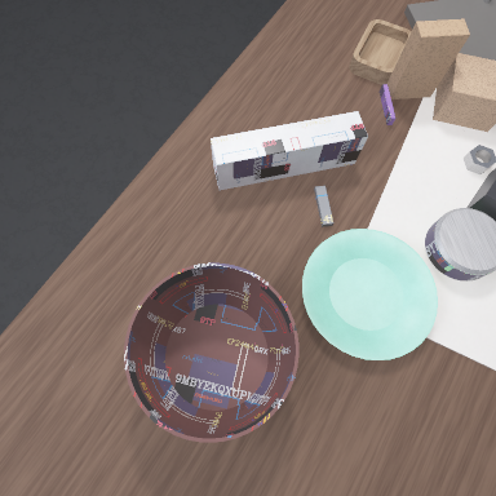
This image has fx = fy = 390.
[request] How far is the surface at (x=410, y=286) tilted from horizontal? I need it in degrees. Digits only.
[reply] 25
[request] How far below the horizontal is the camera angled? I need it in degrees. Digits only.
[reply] 69
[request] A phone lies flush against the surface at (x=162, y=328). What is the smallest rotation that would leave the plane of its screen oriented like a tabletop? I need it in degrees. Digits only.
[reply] 72
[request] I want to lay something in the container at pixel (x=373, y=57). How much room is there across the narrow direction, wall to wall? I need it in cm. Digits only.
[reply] 5
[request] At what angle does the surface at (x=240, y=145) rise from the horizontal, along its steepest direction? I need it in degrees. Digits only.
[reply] 0
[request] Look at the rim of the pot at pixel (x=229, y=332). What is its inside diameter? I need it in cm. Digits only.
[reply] 16
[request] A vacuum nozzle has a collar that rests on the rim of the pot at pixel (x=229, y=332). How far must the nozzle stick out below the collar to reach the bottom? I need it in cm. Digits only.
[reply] 9
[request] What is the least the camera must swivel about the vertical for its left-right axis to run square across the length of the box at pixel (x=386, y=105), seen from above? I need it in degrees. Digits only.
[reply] 7
